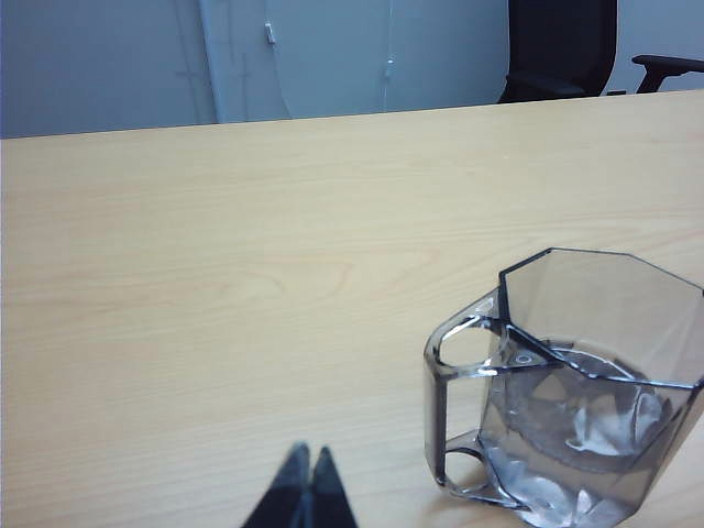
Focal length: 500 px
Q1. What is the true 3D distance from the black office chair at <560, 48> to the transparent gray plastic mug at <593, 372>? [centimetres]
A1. 167.0

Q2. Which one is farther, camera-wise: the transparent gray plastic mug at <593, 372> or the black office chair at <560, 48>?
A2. black office chair

